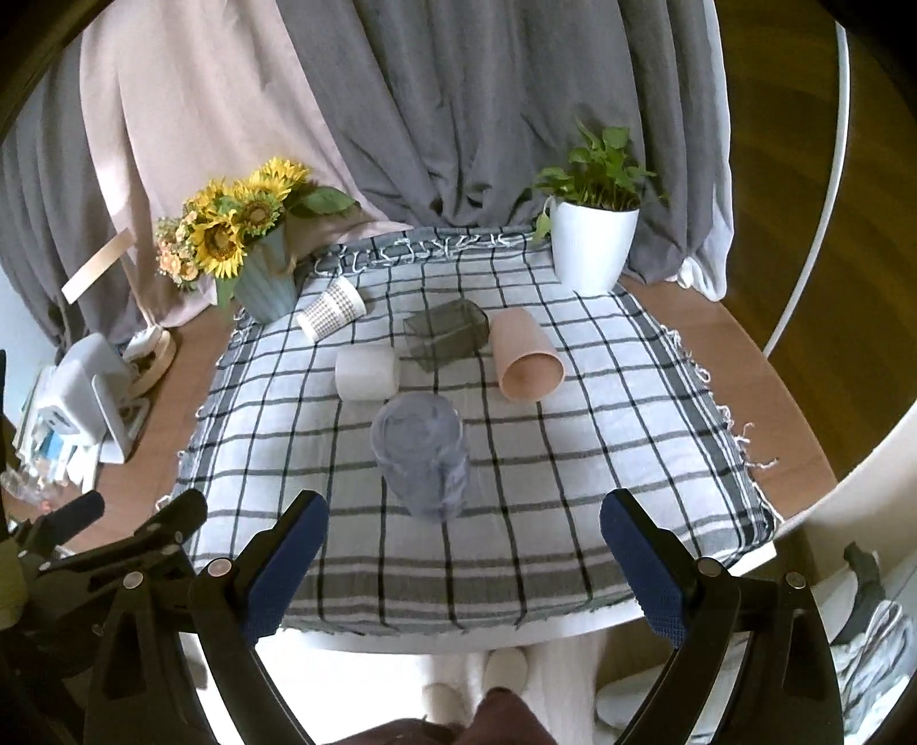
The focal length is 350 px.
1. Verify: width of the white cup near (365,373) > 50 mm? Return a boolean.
True
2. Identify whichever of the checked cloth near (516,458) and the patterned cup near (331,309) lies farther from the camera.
The patterned cup.
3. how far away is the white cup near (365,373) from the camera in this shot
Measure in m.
0.378 m.
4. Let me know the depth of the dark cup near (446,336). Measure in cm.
41.6 cm.
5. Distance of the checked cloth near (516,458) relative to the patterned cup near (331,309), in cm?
33.3 cm.
